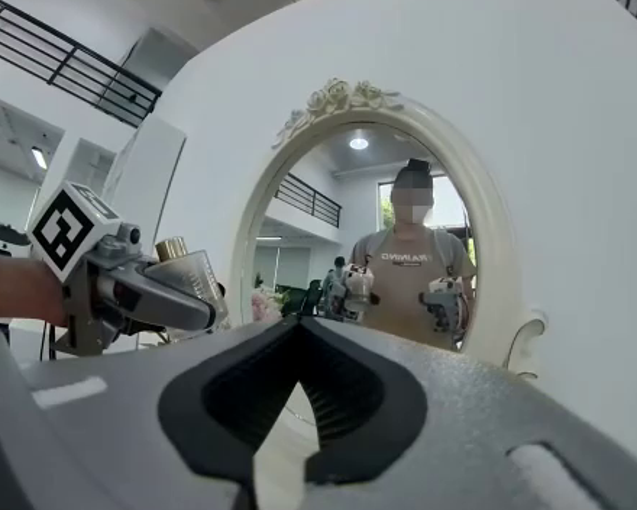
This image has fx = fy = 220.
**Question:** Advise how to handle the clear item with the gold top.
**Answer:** Grip it gently but firmly around its clear body and keep it upright, as it may be breakable.

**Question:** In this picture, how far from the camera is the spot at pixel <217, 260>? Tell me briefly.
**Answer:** 0.553 metres from the camera.

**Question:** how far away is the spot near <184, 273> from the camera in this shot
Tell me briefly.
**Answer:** 0.185 metres, roughly.

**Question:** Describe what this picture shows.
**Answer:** A wide-angle view over a grey gripper with black jaws shows an ornate cream oval mirror reflecting a person in a T-shirt with a blurred face, while at left another gripper with a black-and-white marker is beside a clear bottle with a gold cap.

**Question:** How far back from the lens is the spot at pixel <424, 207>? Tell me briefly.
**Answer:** The camera is 0.311 metres from the spot at pixel <424, 207>.

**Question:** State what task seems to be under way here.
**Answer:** Someone with hand-held grippers appears to be handling a clear bottle with a gold cap in front of a mirror.

